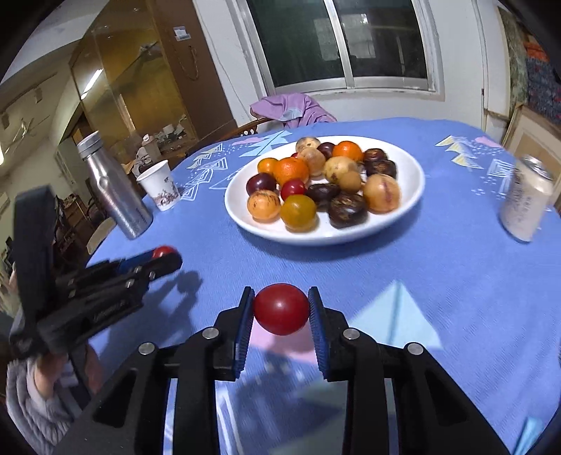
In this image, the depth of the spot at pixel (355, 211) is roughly 8 inches.
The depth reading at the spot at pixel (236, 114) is 52 inches.
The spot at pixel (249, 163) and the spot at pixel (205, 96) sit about 44 inches from each other.
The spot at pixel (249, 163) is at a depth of 13 inches.
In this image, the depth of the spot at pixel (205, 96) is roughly 41 inches.
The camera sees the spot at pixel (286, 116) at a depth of 38 inches.
